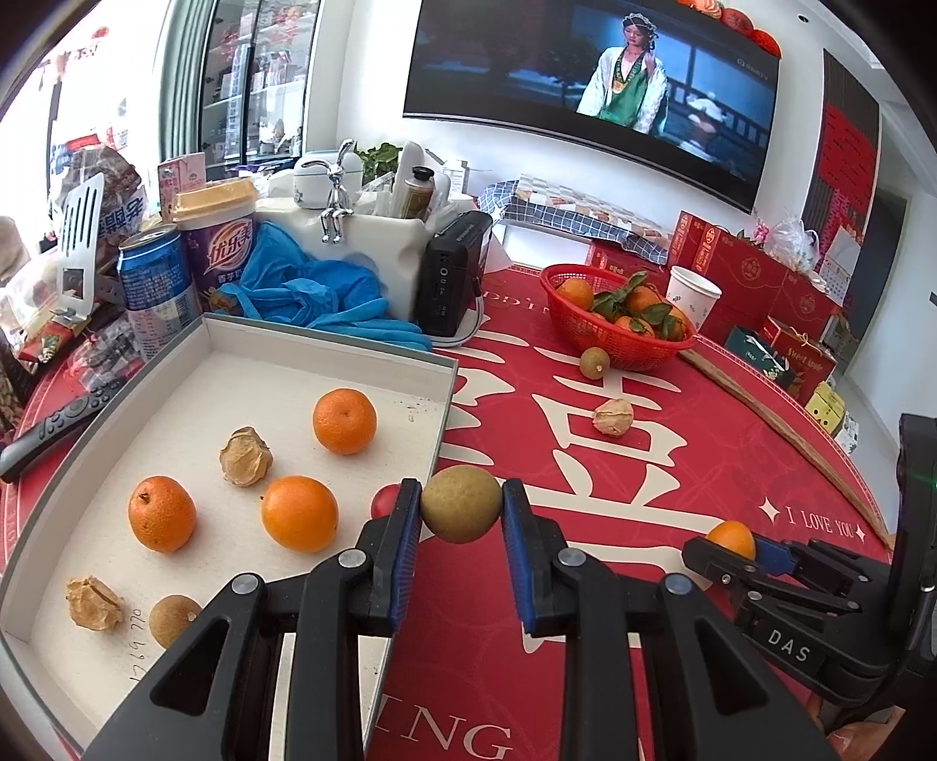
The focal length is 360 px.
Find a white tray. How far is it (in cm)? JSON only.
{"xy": [328, 346], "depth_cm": 22.9}
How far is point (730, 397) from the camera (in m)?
0.312
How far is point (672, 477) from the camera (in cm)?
21.6
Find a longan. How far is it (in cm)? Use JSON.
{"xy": [461, 504], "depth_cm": 10.5}
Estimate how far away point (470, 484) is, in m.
0.108
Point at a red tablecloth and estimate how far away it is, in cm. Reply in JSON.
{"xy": [674, 445], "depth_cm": 24.2}
